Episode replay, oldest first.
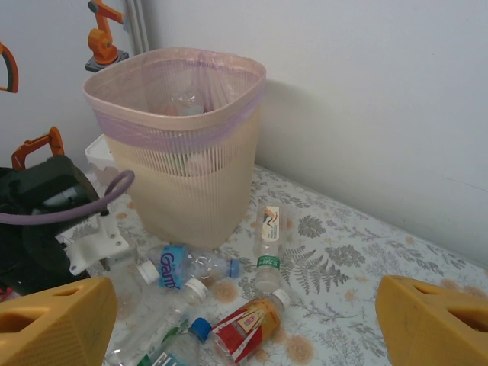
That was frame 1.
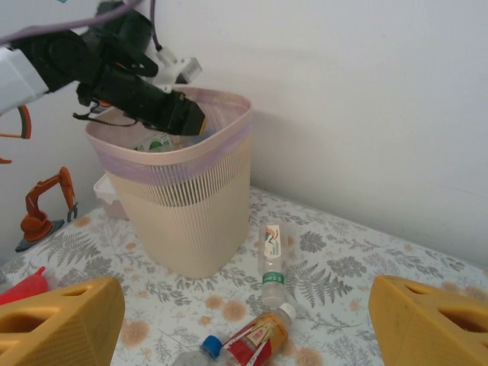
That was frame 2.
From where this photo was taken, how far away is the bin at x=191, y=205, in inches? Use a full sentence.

In camera coordinates, the bin at x=191, y=205 has a depth of 19 in.

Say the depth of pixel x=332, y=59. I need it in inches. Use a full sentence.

Relative to the camera, pixel x=332, y=59 sits at a depth of 24 in.

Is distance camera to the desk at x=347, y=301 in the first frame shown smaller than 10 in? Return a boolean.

false

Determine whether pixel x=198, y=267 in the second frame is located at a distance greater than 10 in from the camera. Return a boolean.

true

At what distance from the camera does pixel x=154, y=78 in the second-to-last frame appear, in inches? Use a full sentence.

The camera sees pixel x=154, y=78 in the second-to-last frame at a depth of 23 in.

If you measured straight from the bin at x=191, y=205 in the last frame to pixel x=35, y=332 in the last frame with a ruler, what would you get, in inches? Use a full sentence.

The direct distance between the bin at x=191, y=205 in the last frame and pixel x=35, y=332 in the last frame works out to 16 in.

